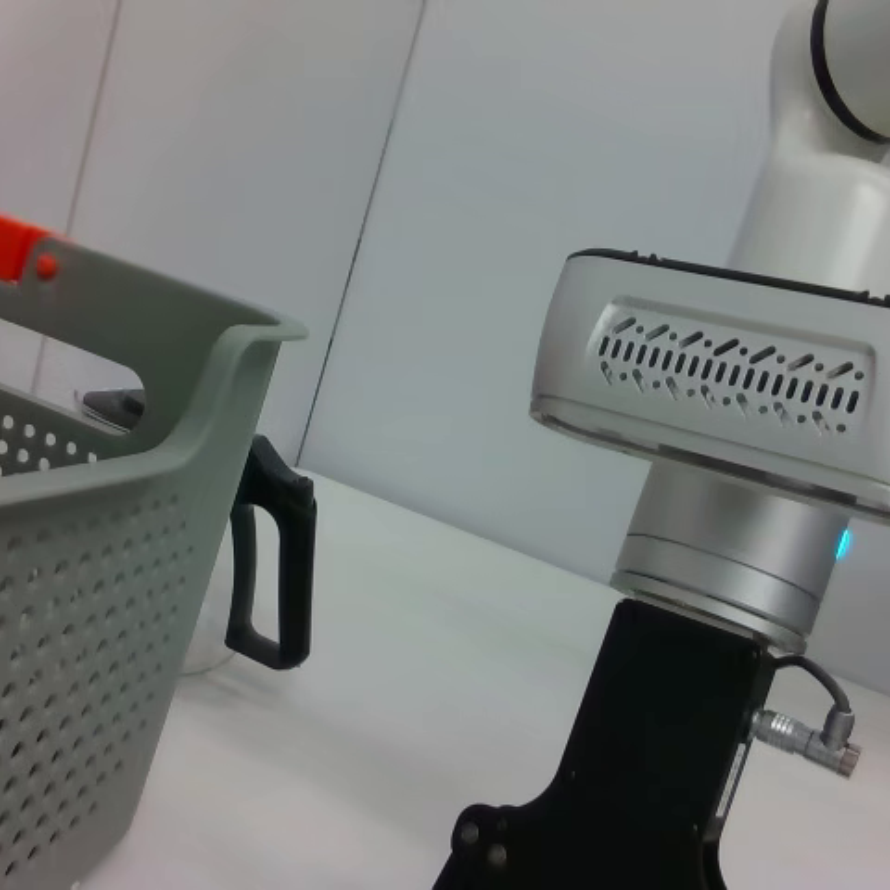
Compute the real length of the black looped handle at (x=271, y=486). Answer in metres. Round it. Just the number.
0.10
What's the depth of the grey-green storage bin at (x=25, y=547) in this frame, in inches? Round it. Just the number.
10
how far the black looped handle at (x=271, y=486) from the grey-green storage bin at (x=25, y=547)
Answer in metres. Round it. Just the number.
0.25
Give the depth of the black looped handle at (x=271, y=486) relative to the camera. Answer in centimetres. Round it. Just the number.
51
